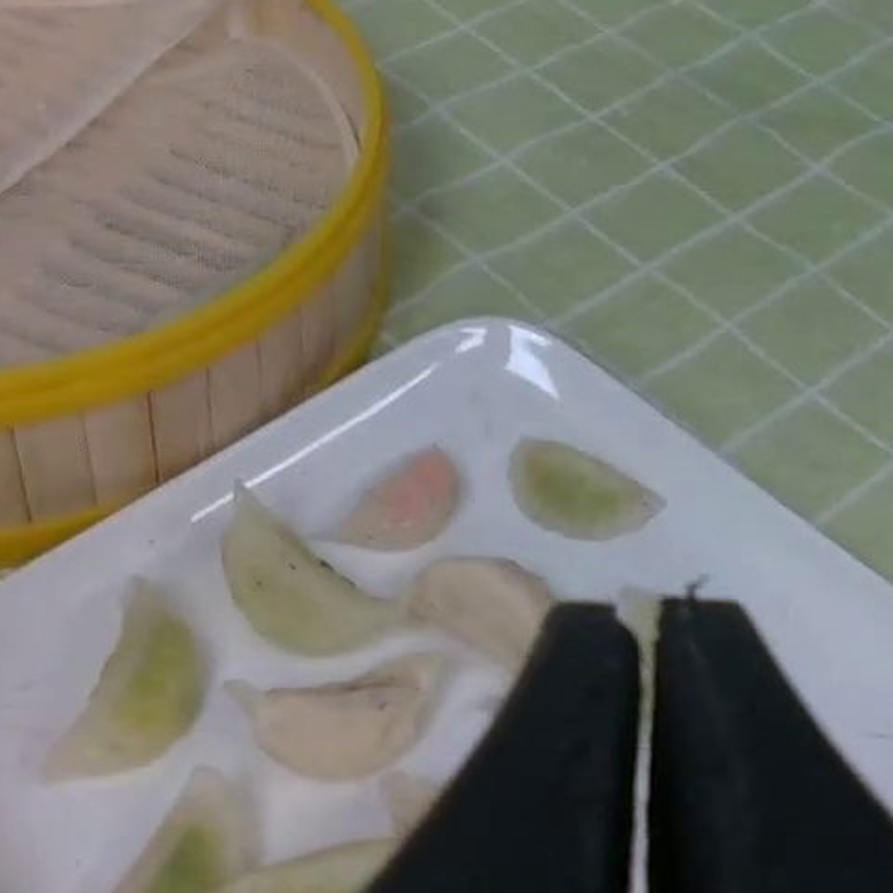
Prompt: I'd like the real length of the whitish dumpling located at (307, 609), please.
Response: approximately 1.9 inches

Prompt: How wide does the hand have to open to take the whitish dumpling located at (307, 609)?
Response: approximately 1.0 inches

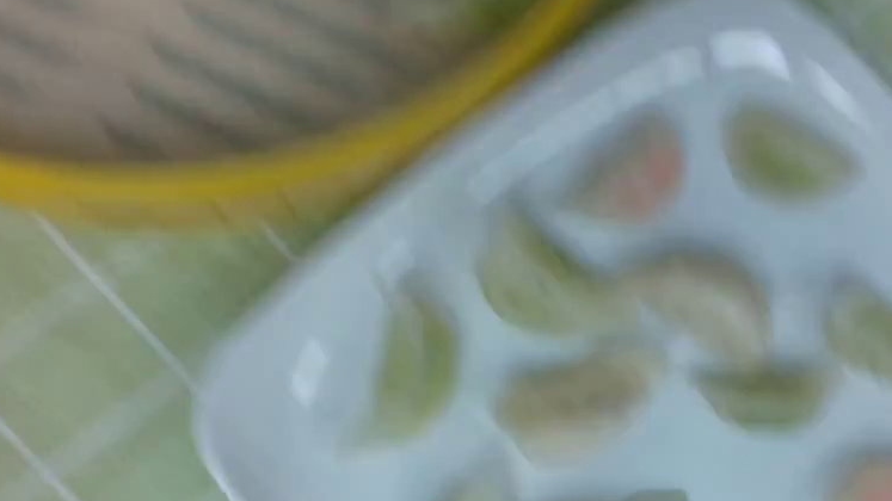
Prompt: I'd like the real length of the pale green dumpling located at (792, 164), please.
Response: approximately 1.6 inches

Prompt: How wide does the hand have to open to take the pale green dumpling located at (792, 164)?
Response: approximately 1.0 inches

